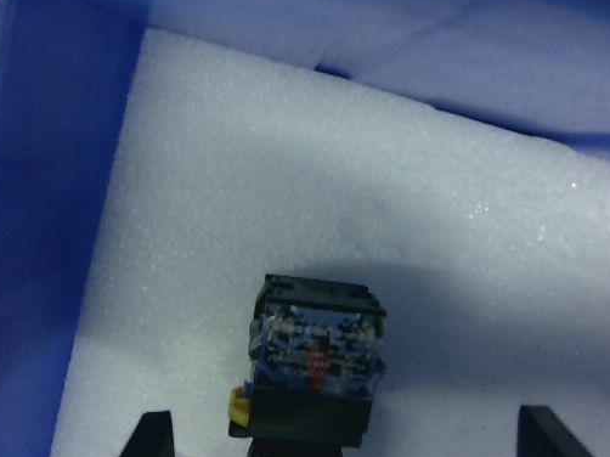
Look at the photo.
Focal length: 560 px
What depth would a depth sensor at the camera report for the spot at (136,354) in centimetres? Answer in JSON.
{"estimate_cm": 18.2}
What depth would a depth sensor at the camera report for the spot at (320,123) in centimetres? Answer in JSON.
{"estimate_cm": 17.2}
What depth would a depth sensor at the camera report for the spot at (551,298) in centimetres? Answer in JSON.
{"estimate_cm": 18.4}
